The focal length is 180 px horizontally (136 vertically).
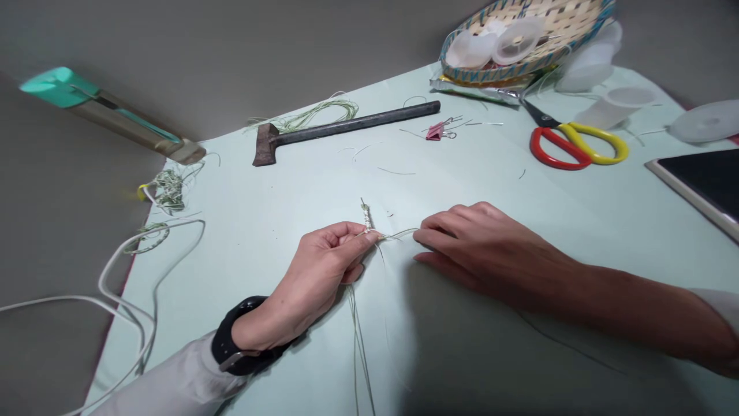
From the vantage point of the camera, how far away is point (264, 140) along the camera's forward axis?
12.67 inches

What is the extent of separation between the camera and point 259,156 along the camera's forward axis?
0.319 metres

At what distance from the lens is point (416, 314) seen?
0.569 feet

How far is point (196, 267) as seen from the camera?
0.824 feet

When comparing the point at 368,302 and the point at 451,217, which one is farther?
the point at 368,302

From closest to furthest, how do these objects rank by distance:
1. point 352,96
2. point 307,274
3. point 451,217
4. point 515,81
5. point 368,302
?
point 307,274
point 451,217
point 368,302
point 515,81
point 352,96

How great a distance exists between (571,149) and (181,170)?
639 millimetres

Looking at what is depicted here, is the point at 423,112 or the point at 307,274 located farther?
the point at 423,112

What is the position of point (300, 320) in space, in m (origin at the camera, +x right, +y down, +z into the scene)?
(-0.046, 0.114, 0.138)

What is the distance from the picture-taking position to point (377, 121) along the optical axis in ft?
0.987

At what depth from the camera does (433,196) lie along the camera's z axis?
232 millimetres

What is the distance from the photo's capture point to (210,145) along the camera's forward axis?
386mm

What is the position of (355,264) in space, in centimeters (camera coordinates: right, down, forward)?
(-0.5, 7.8, 18.7)

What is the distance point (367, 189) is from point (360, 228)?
8.4 cm

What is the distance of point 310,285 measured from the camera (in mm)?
135

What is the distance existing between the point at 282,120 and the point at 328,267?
0.397m

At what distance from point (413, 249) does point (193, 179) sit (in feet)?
1.385

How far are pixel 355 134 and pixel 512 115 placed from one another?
0.236 meters

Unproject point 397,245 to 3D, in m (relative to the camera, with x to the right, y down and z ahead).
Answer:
(0.043, 0.057, 0.209)

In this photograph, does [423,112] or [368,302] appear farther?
[423,112]

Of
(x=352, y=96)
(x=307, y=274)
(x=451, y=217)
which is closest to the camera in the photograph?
(x=307, y=274)

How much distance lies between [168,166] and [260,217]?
1.021ft

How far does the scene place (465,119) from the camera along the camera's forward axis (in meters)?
0.279
